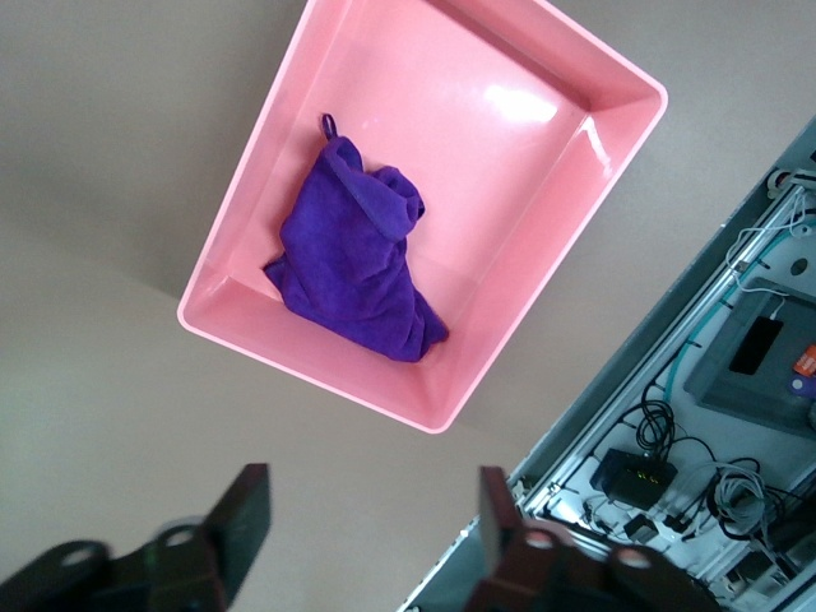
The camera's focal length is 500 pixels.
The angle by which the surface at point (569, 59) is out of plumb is 4°.
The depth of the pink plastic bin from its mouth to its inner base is 10 centimeters.
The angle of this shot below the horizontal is 67°.
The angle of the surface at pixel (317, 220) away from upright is 86°.
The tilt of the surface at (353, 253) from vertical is 55°.
